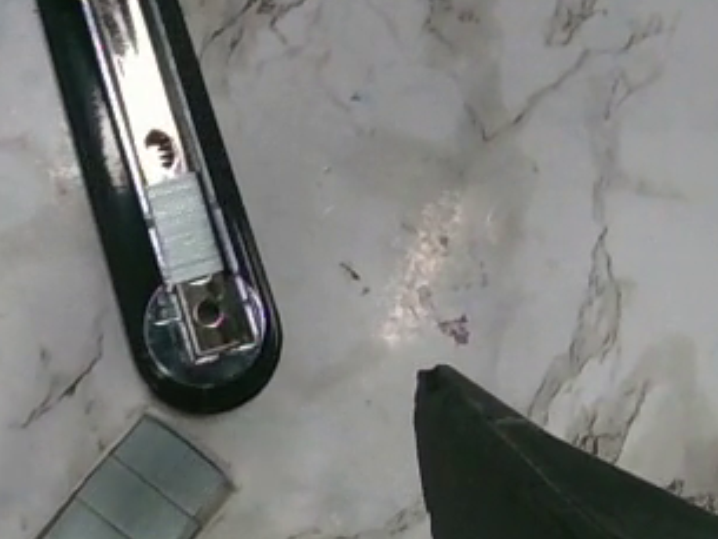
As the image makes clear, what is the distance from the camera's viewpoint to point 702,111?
0.263m

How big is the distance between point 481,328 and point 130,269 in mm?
91

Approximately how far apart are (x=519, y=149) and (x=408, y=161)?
0.099 ft

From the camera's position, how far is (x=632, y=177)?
0.257 meters

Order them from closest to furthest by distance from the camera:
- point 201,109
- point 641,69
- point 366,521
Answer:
point 201,109
point 366,521
point 641,69

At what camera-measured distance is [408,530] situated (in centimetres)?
23.5

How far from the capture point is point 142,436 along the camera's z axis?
8.45 inches

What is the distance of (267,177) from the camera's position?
0.231m

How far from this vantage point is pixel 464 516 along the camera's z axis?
0.401 feet

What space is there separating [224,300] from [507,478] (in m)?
0.120

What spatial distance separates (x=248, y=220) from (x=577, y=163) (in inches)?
3.58

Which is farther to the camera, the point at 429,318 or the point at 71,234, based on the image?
the point at 429,318

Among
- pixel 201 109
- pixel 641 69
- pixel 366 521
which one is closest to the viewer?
pixel 201 109

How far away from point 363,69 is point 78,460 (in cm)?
12.1

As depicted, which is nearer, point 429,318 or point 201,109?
point 201,109

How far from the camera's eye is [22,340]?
213 mm

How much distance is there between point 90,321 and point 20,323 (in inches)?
0.66

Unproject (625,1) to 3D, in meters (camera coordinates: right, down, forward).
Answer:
(0.071, -0.072, 0.260)

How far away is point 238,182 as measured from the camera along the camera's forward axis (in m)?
0.229

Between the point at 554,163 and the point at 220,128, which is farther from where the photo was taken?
the point at 554,163

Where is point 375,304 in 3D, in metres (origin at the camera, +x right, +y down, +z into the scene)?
(0.004, 0.009, 0.236)

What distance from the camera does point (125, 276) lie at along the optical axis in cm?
21.2

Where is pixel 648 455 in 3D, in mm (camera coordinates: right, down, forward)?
(75, 49, 253)
